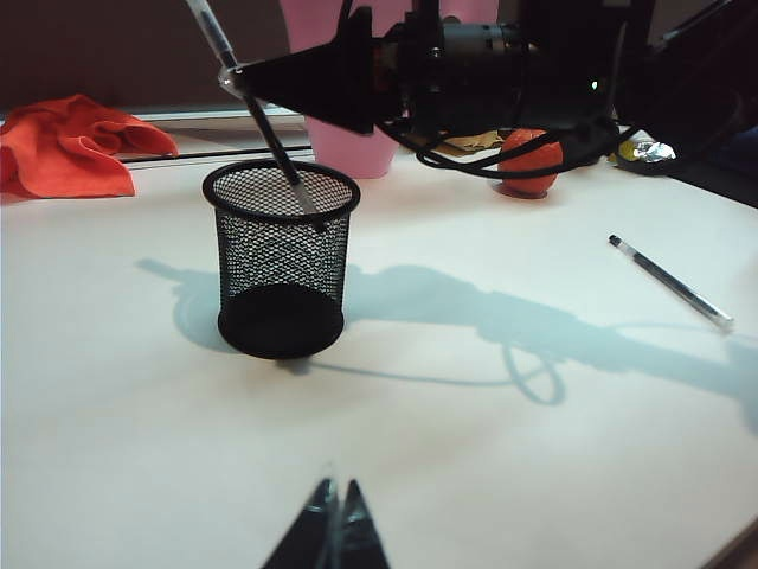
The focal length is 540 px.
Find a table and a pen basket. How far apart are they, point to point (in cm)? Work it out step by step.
Table: pixel (474, 451), depth ≈ 29.2 cm
Pen basket: pixel (281, 274), depth ≈ 31.1 cm
Offset across the image ≈ 14.5 cm
Depth offset = 31.1 - 29.2 = 1.9 cm
Straight-line distance = √(offset across the image² + depth offset²) = √(14.5² + 1.9²) = 14.6 cm
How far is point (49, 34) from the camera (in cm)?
57.0
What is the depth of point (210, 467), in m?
0.264
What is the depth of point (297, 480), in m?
0.263
